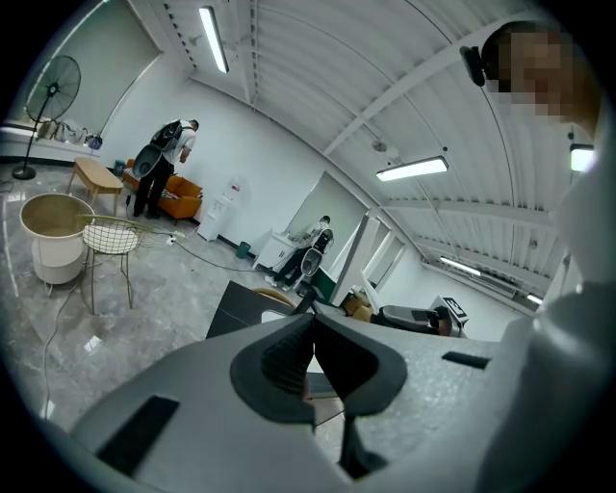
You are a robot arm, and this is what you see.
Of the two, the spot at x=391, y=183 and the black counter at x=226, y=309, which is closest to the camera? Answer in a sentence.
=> Between the black counter at x=226, y=309 and the spot at x=391, y=183, the nearer to the camera turns out to be the black counter at x=226, y=309.
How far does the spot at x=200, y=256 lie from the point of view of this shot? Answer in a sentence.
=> From the look of it, the spot at x=200, y=256 is 1.77 m from the camera.
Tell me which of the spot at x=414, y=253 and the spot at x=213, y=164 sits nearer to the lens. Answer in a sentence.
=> Of the spot at x=414, y=253 and the spot at x=213, y=164, the camera is closer to the spot at x=213, y=164.
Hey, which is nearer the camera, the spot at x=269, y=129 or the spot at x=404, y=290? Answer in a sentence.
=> Of the spot at x=269, y=129 and the spot at x=404, y=290, the one in front from the camera's view is the spot at x=269, y=129.
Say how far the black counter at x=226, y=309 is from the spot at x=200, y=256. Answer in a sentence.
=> From the black counter at x=226, y=309 to the spot at x=200, y=256 it is 1.81 m.
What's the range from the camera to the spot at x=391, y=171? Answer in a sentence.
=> From the look of it, the spot at x=391, y=171 is 1.79 m from the camera.
